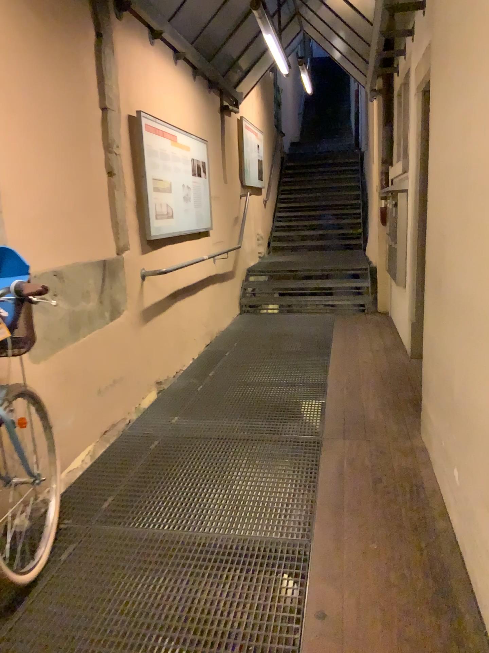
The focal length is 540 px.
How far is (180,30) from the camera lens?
4363 millimetres

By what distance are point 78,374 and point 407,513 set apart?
1.79 m

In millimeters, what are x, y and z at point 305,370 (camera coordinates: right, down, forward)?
(501, 407, 4355)

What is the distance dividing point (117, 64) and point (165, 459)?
101 inches

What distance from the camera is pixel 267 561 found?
2.03 m

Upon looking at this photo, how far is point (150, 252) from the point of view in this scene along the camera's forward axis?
4109 millimetres

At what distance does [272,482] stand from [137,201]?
7.42ft

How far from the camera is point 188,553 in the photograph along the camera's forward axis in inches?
82.2

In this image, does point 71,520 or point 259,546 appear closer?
point 259,546

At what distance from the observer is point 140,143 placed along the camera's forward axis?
3.88 meters

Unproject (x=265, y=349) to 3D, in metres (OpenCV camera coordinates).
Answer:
(0.20, 0.28, 5.00)

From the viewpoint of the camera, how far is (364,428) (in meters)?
3.18

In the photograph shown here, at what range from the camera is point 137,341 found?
387 centimetres

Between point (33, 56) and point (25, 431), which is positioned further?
point (33, 56)

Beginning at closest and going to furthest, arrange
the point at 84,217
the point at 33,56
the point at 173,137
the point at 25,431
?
1. the point at 25,431
2. the point at 33,56
3. the point at 84,217
4. the point at 173,137

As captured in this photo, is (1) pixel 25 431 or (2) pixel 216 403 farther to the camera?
(2) pixel 216 403

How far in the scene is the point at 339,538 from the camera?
213 cm

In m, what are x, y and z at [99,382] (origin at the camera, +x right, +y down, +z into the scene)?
(-0.86, 0.38, 3.24)

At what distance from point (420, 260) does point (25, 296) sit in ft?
11.7

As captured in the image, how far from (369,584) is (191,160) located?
4.02 m

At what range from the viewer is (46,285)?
2385 mm

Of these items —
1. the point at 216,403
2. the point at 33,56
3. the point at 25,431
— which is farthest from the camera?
the point at 216,403

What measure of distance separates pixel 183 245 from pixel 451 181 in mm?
3008
